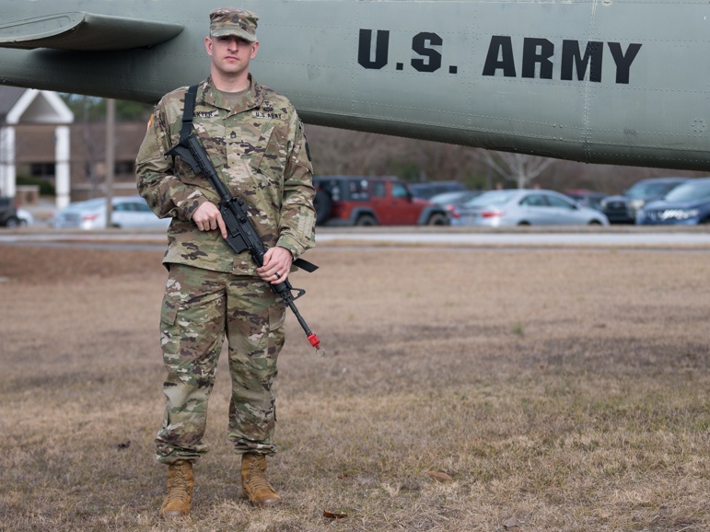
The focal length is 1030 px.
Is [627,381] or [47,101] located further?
[47,101]

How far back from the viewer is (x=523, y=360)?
8939 millimetres

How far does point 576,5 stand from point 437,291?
891cm

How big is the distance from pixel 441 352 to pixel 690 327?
9.12 feet

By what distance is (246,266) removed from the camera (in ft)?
16.1

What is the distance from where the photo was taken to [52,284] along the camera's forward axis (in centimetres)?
1783

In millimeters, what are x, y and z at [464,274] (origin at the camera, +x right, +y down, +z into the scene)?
(1816, 145, 17045)

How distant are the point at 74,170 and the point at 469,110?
193 feet

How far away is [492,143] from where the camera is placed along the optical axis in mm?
7004

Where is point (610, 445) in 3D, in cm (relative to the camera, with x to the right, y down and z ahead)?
(139, 98, 559)

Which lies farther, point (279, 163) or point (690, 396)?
point (690, 396)

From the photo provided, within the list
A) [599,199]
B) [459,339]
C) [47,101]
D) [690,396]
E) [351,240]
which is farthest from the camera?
[47,101]

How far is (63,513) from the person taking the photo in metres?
5.02

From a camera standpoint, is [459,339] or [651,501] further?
[459,339]

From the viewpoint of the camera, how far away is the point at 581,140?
22.2 ft

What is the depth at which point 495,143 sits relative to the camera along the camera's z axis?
276 inches

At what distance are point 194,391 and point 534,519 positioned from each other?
1678 mm

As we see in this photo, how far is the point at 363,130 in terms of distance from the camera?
7167 mm

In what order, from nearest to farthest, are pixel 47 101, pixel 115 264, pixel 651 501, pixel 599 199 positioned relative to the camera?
1. pixel 651 501
2. pixel 115 264
3. pixel 599 199
4. pixel 47 101

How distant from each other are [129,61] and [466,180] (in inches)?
2020

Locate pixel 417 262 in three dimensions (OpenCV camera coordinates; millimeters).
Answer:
(1166, -60, 19168)

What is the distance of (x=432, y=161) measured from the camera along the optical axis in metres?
53.6

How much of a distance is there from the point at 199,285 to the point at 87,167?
53.1 m
